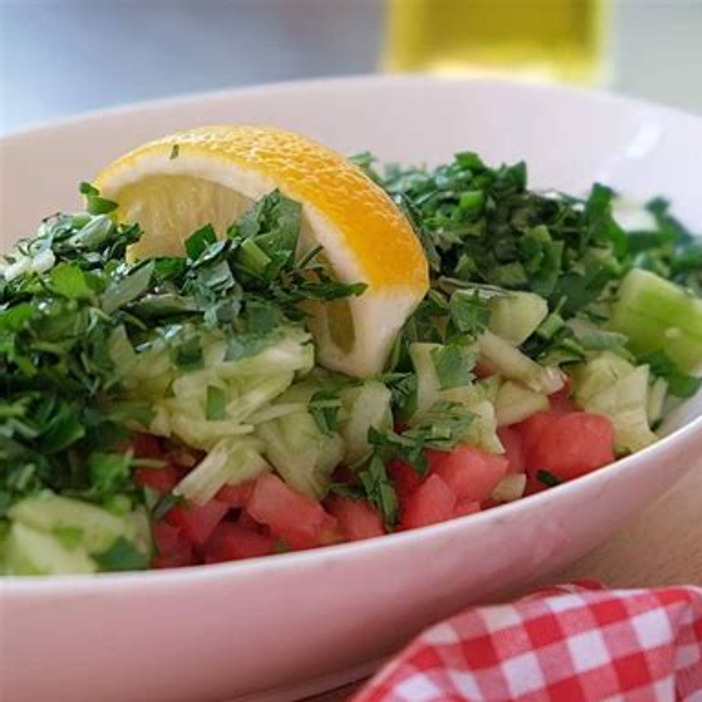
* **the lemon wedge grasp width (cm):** 4
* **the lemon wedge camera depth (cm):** 41
